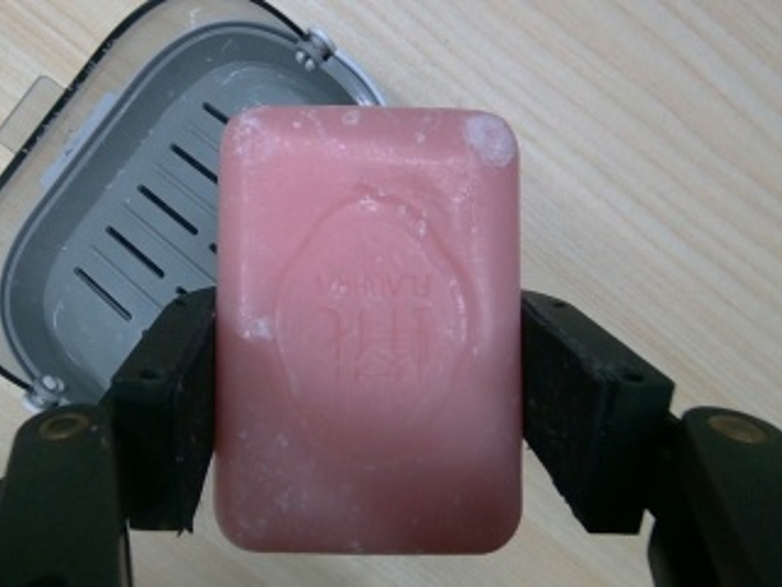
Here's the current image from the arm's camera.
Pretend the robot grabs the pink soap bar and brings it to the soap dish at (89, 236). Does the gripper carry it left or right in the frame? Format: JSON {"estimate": "left"}
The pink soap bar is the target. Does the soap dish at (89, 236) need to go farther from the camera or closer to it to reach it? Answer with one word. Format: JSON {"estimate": "closer"}
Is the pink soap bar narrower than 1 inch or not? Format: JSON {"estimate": false}
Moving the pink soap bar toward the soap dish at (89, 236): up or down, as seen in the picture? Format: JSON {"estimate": "up"}
